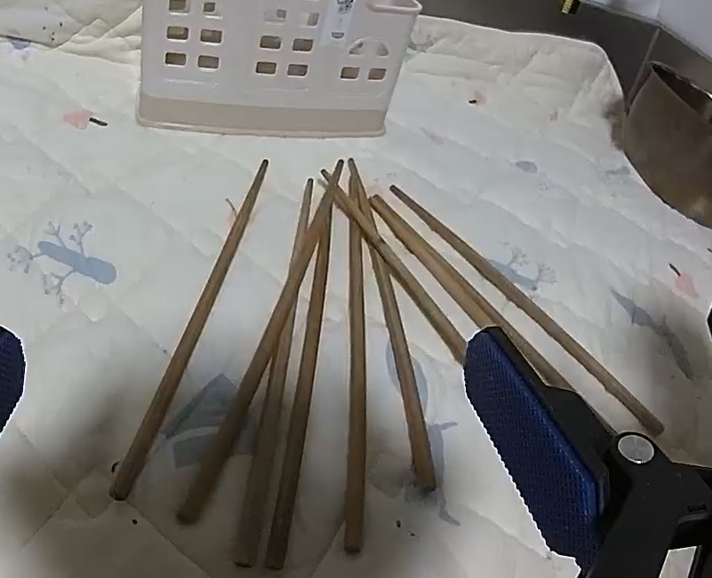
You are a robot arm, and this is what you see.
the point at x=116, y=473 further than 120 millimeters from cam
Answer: Yes
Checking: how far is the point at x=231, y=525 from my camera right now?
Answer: It's roughly 196 millimeters from the lens.
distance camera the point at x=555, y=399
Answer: Approximately 91 millimeters.
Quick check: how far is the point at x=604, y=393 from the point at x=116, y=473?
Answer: Somewhere around 253 millimeters.
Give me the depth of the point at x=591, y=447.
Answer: 80 millimeters, roughly.
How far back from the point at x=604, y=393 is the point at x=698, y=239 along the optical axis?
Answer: Something like 153 millimeters.
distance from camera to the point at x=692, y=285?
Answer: Around 388 millimeters.
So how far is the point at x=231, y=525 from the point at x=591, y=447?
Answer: Straight line: 157 millimeters.
